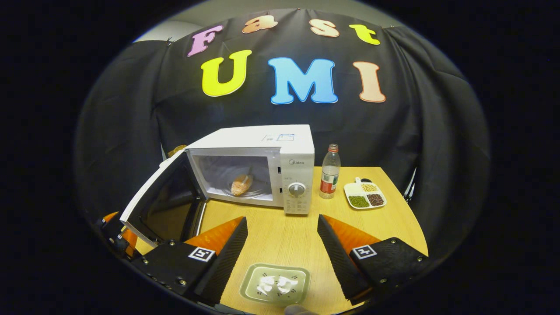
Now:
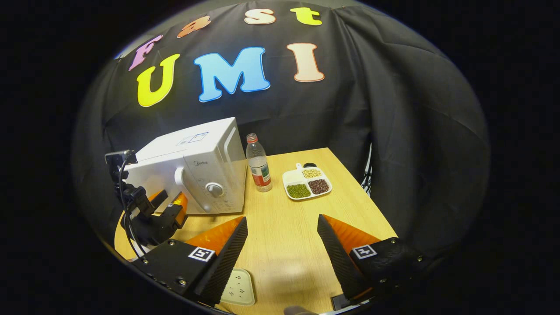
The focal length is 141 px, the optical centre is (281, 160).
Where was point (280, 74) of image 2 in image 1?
[346, 90]
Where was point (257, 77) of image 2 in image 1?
[327, 90]
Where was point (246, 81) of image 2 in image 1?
[317, 91]
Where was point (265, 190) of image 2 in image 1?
[328, 197]
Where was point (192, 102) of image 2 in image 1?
[263, 102]
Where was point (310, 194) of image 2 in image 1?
[369, 205]
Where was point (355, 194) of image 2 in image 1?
[403, 209]
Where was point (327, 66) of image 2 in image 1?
[388, 88]
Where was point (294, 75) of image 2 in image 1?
[359, 93]
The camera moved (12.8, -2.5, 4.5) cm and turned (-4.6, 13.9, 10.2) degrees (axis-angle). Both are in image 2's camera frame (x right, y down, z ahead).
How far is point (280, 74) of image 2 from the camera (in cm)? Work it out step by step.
Same point in image 1: (346, 90)
Lens distortion: too large to triangulate
Depth ≈ 54.1 cm
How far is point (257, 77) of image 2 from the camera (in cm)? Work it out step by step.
Same point in image 1: (327, 90)
Lens distortion: too large to triangulate
Depth ≈ 53.4 cm
